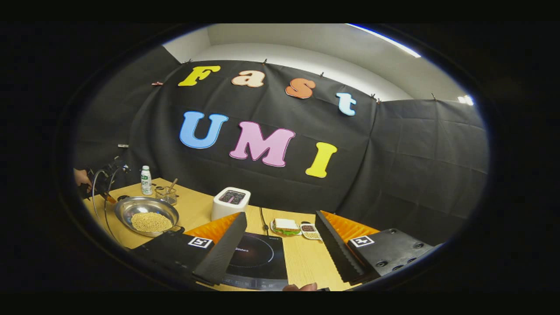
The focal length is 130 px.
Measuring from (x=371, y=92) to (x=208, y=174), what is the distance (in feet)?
5.30

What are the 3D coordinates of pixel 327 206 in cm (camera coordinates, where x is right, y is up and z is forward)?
(35.9, -33.5, 92.7)

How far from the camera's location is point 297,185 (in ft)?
2.86

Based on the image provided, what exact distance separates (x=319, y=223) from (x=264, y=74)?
1.05 m

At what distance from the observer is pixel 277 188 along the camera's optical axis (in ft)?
2.84

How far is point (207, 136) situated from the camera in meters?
0.77

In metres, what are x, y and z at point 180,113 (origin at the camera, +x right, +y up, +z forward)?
(-0.728, 0.452, 0.640)

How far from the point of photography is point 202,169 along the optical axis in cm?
80.0

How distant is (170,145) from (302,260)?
1117 millimetres

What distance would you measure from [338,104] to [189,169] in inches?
47.95

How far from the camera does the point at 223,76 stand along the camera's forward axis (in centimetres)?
66.8

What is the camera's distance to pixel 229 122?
76.6 cm

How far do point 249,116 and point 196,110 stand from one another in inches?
16.60

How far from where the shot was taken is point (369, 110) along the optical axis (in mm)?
817

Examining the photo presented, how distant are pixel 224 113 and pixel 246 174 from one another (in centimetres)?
49.1

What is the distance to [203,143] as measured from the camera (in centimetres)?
77.7

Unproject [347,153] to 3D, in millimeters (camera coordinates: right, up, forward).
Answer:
(486, 120, 864)

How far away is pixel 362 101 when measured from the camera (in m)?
0.80
